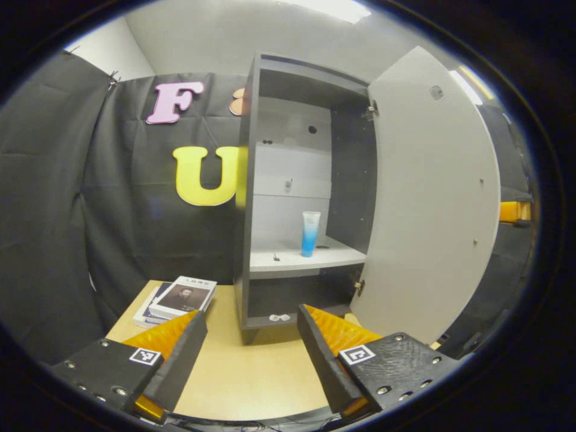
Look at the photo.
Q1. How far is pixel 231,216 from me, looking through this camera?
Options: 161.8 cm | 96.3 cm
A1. 96.3 cm

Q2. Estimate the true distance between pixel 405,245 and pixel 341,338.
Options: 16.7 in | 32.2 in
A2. 16.7 in

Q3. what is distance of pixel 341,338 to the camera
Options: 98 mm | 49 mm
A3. 98 mm

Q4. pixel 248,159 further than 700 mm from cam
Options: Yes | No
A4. No

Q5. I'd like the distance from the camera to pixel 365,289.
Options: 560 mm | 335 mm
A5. 560 mm

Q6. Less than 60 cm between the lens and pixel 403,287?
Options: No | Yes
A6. Yes

